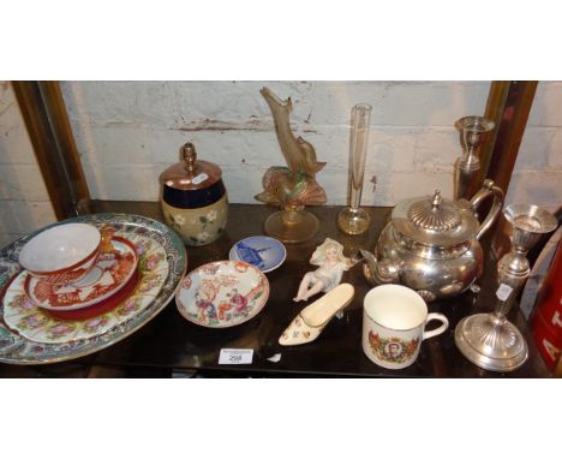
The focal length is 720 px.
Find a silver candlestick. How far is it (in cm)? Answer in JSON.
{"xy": [510, 279], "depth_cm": 86.9}
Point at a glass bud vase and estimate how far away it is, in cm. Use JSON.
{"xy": [357, 172], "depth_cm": 107.3}
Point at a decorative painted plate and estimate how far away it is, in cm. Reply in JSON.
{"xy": [89, 285], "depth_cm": 94.9}
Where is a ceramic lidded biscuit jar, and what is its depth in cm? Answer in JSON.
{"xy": [195, 198], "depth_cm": 102.7}
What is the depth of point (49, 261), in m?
0.948
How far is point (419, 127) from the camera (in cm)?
109.8
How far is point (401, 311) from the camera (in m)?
0.932
